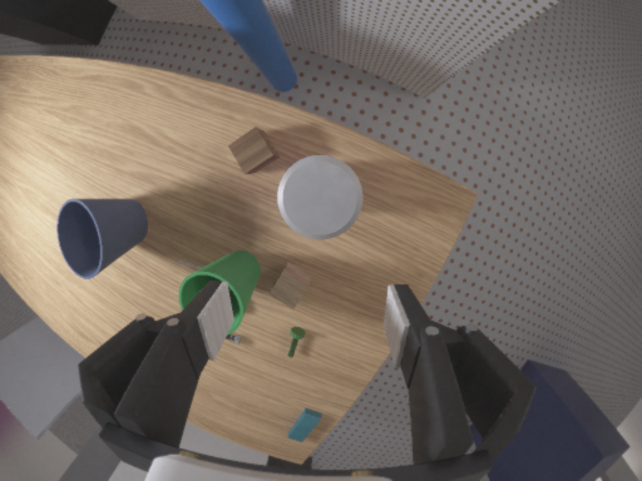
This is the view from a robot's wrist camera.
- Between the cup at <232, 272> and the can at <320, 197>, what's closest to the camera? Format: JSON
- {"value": "can"}
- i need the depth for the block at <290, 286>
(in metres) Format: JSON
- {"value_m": 0.290}
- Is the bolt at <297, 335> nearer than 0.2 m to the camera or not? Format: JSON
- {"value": false}
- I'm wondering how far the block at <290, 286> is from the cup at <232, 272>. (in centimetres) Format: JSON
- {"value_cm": 7.1}
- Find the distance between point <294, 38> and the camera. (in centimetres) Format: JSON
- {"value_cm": 71.2}
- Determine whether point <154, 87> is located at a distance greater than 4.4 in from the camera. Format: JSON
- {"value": true}
